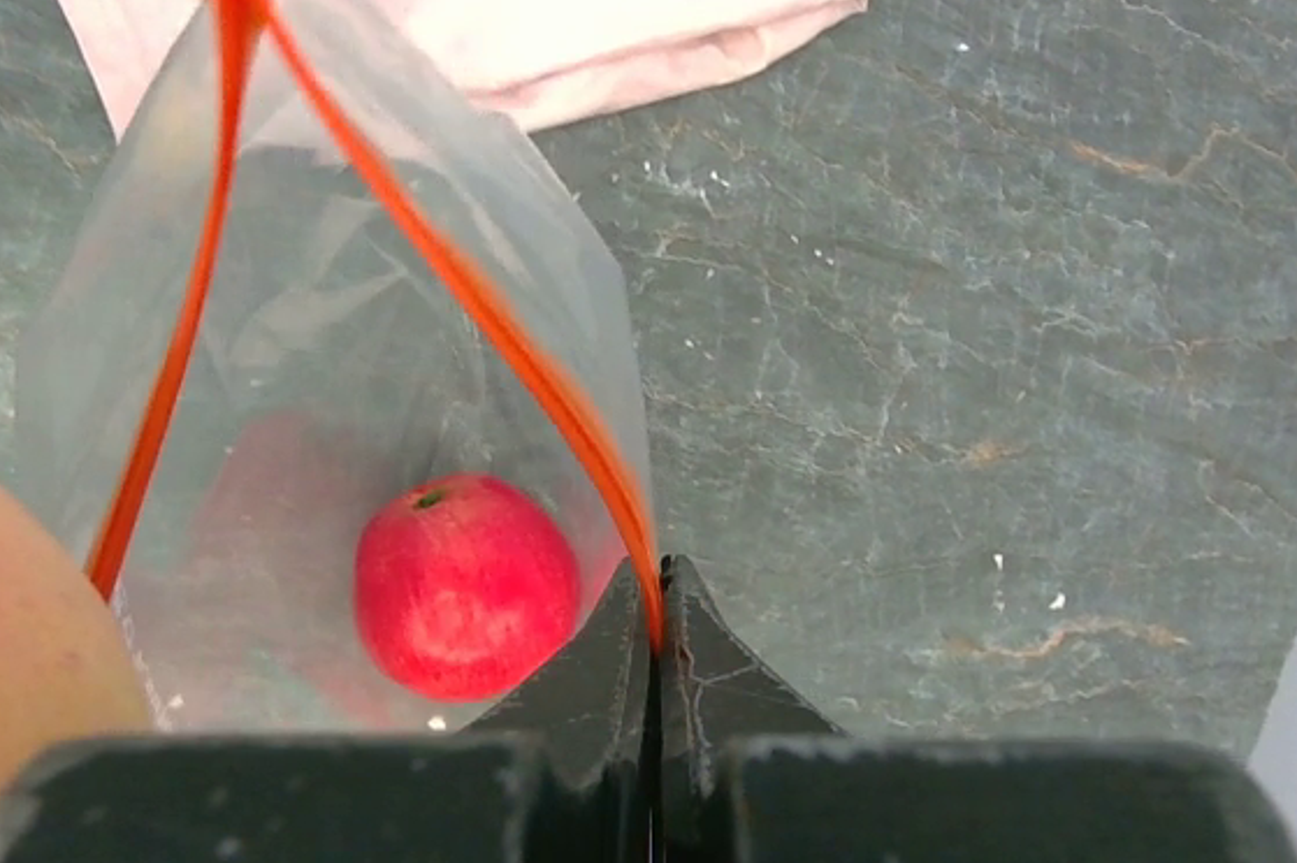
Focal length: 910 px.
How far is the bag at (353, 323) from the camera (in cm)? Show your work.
Actual span ≈ 22.3 cm
Edges: (19, 351), (624, 301)
Apparent span = √((624 − 19)² + (351 − 301)²) = 607 px
Distance from the camera = focal length × actual span ÷ apparent span = 910 × 22.3 ÷ 607 = 33.4 cm
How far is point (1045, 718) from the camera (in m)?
0.483
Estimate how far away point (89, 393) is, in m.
0.321
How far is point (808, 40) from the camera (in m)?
0.399
